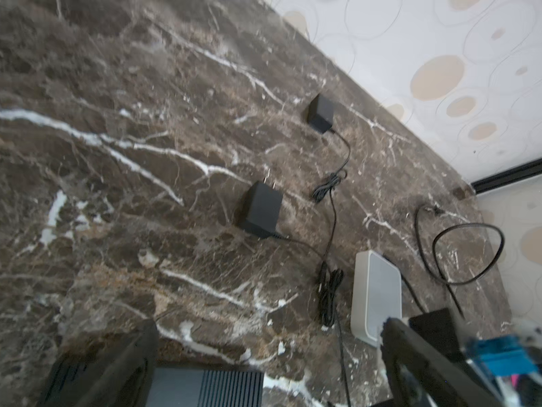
Query: What's the distance from my viewpoint to the point at (476,50)?
A: 25.4 centimetres
B: 47.6 centimetres
Result: B: 47.6 centimetres
Query: From where this photo was taken, how far away is the point at (155,144)?
A: 22.7 centimetres
B: 53.8 centimetres
C: 34.9 centimetres
Result: A: 22.7 centimetres
Query: Need the camera-distance difference: the point at (399,71) minus the point at (42,27).
A: 32.7 centimetres
B: 50.1 centimetres
Result: A: 32.7 centimetres
Query: Can you tell how far the point at (271,365) is from the camera?
A: 10.7 centimetres
B: 21.7 centimetres
Result: B: 21.7 centimetres
